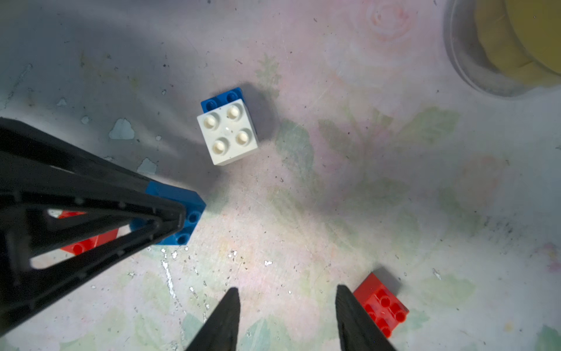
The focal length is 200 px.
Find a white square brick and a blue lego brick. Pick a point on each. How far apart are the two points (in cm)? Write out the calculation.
White square brick: at (226, 125), depth ≈ 13.1 cm
Blue lego brick: at (197, 205), depth ≈ 13.2 cm
Difference in the image plane ≈ 5.4 cm
Depth difference = 13.2 - 13.1 = 0.1 cm
Straight-line distance = sqrt(difference in the image plane^2 + depth difference^2) = sqrt(5.4^2 + 0.1^2) = 5.4 cm
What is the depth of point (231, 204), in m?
0.17
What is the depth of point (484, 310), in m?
0.18
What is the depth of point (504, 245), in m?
0.18
